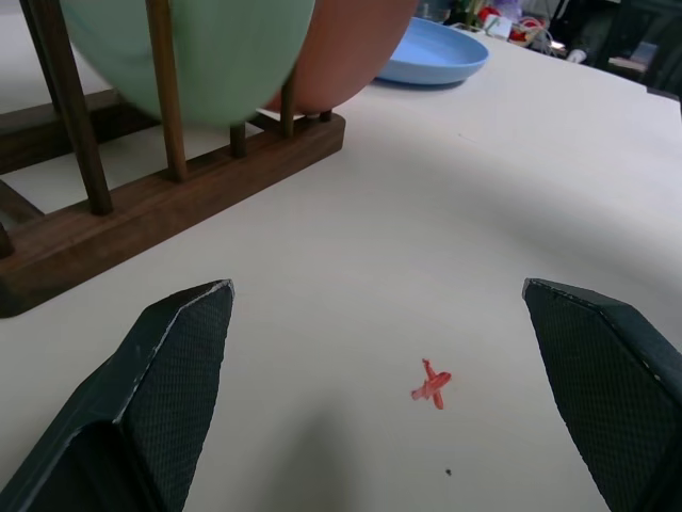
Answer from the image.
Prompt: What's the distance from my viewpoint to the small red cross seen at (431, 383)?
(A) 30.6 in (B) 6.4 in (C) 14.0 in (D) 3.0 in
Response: B

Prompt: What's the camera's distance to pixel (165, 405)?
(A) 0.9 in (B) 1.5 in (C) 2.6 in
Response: C

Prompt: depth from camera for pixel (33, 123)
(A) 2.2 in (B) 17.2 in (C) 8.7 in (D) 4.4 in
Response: C

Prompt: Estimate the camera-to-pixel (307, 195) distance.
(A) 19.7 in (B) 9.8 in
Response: B

